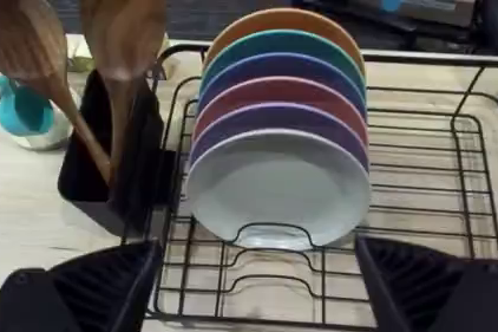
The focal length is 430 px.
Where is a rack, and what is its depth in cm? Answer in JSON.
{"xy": [454, 173], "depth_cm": 52.2}
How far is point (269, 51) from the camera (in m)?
0.39
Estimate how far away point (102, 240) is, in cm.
49.0
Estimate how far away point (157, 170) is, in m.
0.47
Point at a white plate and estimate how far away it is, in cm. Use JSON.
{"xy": [276, 176], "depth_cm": 41.2}
